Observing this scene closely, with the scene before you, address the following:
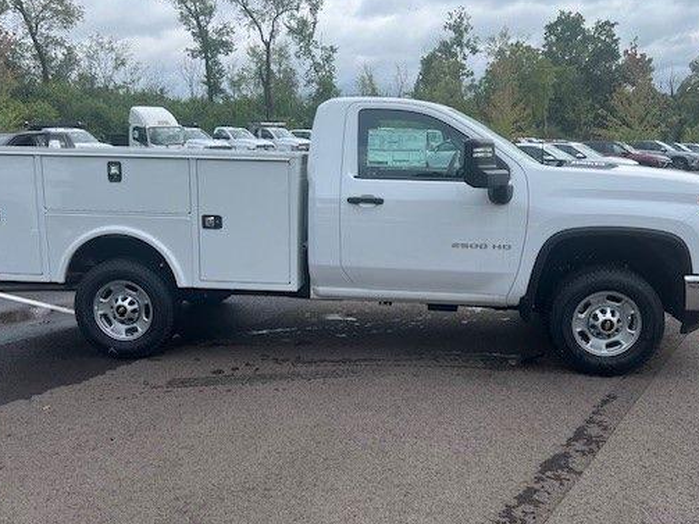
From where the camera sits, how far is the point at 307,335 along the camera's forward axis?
7322 millimetres

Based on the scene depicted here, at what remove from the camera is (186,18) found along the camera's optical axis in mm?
55966

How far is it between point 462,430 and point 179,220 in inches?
110

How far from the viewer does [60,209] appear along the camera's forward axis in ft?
20.9

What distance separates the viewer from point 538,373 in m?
6.08

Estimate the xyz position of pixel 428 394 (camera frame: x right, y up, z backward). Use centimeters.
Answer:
(56, -93, -560)

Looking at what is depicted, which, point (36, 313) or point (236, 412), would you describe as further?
point (36, 313)

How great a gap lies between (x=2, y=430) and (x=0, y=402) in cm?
58

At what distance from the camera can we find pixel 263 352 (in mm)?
6769

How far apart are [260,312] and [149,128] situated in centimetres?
2123

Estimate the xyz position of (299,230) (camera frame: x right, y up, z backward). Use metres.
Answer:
(-0.39, 0.25, -6.19)

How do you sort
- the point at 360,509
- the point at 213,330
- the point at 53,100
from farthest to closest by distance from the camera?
the point at 53,100 > the point at 213,330 > the point at 360,509

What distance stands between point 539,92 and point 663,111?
18.5 metres

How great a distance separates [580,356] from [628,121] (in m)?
56.0

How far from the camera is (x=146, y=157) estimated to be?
6.15 m

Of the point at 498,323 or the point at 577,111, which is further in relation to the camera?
the point at 577,111

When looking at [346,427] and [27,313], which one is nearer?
[346,427]

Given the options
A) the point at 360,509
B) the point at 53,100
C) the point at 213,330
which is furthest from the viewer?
the point at 53,100

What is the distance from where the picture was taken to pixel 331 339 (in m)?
7.17

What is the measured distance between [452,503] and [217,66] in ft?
187

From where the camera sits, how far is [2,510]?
392cm

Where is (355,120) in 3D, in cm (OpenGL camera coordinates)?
(4, 109, -609)

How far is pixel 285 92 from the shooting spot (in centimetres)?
5984
